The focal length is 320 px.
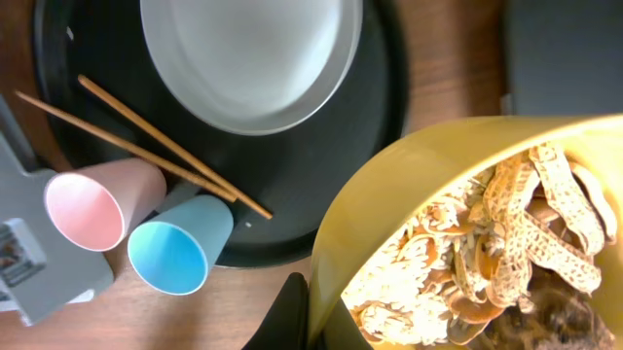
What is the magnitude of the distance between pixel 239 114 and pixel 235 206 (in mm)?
103

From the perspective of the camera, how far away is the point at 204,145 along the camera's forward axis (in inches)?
12.81

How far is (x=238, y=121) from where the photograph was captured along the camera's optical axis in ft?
0.969

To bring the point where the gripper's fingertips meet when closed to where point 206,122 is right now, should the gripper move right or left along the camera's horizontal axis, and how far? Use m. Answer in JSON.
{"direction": "left", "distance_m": 0.095}

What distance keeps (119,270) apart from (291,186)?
0.279 meters

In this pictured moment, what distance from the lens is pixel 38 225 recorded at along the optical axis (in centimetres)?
34.8

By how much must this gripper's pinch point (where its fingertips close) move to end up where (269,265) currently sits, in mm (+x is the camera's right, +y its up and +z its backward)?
(-43, -66, -253)

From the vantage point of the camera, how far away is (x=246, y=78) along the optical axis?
0.291 metres

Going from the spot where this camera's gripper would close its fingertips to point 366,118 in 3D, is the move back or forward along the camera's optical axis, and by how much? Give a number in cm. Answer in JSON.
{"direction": "forward", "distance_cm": 19.0}

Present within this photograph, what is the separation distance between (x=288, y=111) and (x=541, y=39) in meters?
0.209

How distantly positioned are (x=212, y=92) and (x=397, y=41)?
0.172m

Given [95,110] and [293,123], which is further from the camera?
[95,110]

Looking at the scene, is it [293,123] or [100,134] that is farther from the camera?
[100,134]

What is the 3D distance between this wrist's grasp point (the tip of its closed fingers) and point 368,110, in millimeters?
215

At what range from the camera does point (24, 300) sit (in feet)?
1.063

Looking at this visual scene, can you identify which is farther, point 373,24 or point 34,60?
point 34,60

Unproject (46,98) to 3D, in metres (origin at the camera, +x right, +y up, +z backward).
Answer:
(-0.270, 0.078, -0.321)

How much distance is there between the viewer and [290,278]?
88 mm

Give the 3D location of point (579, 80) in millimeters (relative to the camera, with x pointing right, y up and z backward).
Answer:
(213, 74, -246)

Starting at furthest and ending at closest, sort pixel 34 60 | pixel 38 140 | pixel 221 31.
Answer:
pixel 38 140 > pixel 34 60 > pixel 221 31

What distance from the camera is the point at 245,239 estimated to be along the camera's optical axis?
0.355 m

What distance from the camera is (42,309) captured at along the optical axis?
337 millimetres

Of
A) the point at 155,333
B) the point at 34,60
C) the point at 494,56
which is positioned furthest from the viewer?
the point at 155,333

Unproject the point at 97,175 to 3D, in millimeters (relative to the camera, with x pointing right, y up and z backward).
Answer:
(-182, -1, -271)

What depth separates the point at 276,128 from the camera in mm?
285

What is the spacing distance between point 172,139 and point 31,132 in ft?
0.601

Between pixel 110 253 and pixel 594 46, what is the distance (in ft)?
1.780
